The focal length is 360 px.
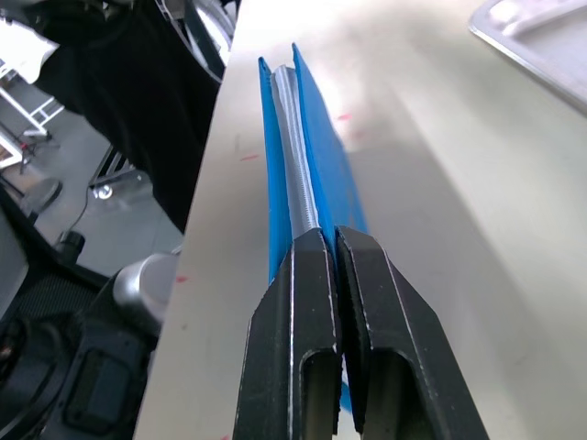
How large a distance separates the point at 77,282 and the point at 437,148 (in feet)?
2.028

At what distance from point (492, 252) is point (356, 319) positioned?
13.1 centimetres

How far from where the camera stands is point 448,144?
0.728ft

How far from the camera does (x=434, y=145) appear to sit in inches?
8.90

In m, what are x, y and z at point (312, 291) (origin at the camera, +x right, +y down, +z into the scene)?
(0.004, 0.014, 0.065)

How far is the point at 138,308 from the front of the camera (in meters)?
0.377

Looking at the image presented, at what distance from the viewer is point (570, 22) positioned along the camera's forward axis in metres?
0.258

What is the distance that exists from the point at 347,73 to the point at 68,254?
535 mm

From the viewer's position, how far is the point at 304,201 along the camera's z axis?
0.361ft

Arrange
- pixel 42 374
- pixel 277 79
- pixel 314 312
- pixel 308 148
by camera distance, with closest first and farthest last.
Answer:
pixel 314 312 < pixel 308 148 < pixel 277 79 < pixel 42 374

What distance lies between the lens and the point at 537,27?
0.263m

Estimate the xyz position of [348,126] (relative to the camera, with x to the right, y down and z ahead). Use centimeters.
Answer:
(4.2, -6.7, 27.0)

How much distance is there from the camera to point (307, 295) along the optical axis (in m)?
0.064

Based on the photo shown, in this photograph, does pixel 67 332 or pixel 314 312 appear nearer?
pixel 314 312

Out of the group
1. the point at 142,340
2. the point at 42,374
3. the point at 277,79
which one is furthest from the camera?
the point at 142,340

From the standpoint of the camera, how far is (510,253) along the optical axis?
16.0 cm

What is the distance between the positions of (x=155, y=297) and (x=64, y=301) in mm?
323

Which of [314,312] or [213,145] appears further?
[213,145]

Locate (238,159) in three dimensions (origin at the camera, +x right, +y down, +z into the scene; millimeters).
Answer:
(-45, -46, 294)

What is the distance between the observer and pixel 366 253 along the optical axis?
0.074 metres

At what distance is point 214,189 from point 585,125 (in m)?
0.240

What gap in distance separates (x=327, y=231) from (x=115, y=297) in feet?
1.215

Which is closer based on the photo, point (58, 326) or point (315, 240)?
point (315, 240)
